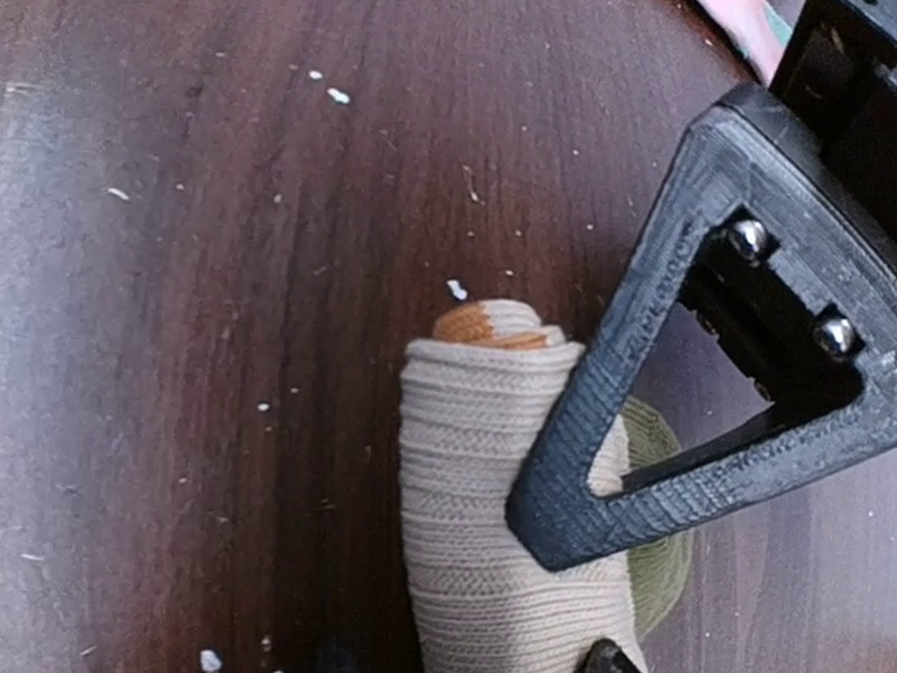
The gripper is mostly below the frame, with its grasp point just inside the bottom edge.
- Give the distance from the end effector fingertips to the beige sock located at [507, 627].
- 14 mm.
